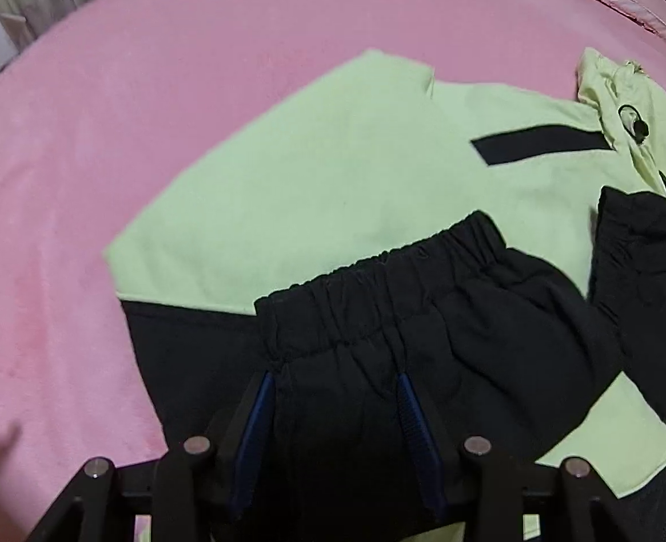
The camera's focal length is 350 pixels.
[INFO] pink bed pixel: (48, 178)
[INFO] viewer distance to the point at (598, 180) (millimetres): 199
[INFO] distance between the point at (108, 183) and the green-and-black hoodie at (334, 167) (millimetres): 156
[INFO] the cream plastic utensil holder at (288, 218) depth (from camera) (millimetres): can't see any cream plastic utensil holder
